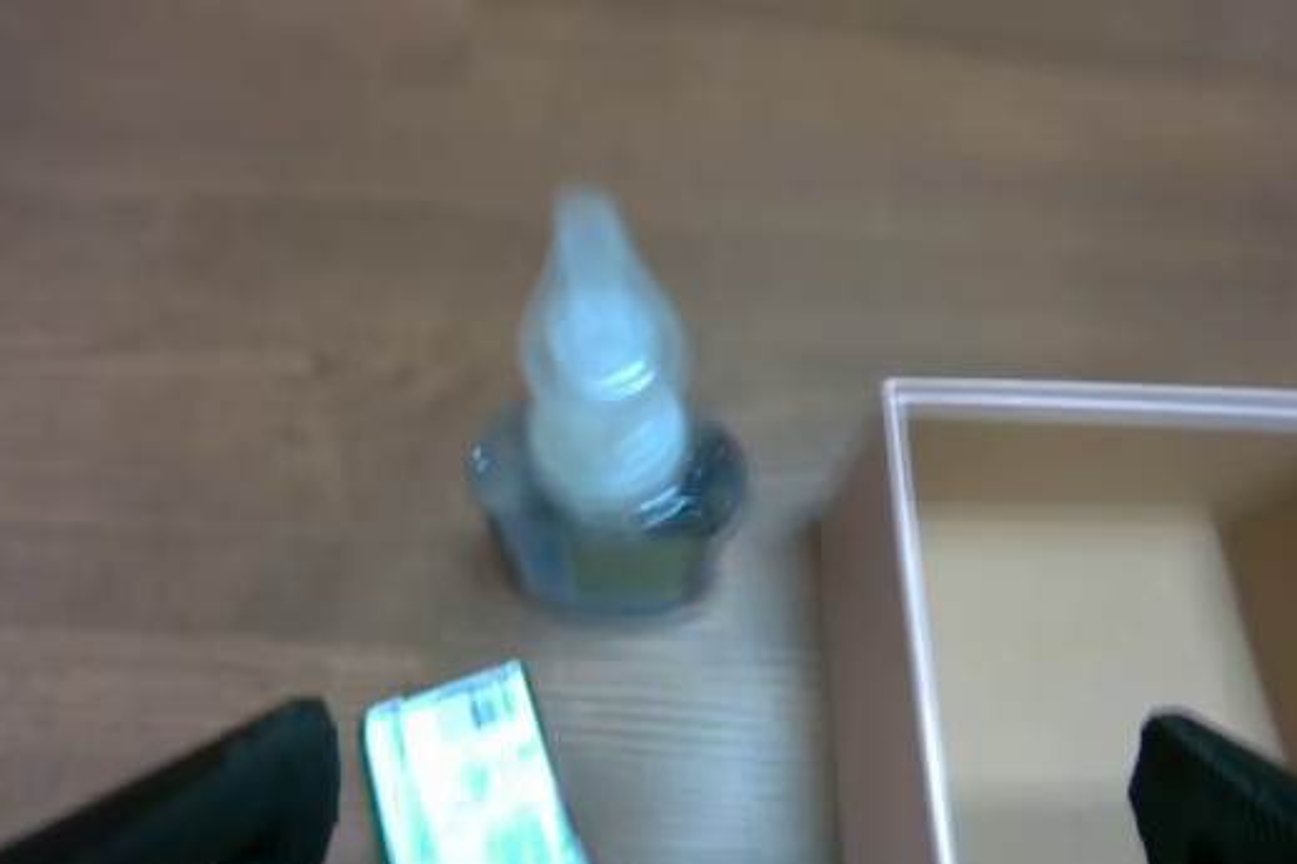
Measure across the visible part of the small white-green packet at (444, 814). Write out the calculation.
Actual size ≈ 5.3 cm
Opposite edges: (382, 834), (554, 780)
Size in pixels = √((554 - 382)² + (834 - 780)²) = 180 px
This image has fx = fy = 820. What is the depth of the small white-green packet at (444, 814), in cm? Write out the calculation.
Distance from the camera = focal length × actual size / size in pixels = 820 × 5.3 / 180 = 24.1 cm
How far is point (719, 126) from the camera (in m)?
0.429
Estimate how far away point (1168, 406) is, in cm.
26.8
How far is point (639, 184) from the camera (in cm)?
40.6
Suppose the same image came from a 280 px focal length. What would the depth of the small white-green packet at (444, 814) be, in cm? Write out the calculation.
Distance from the camera = focal length × actual size / size in pixels = 280 × 5.3 / 180 = 8.2 cm
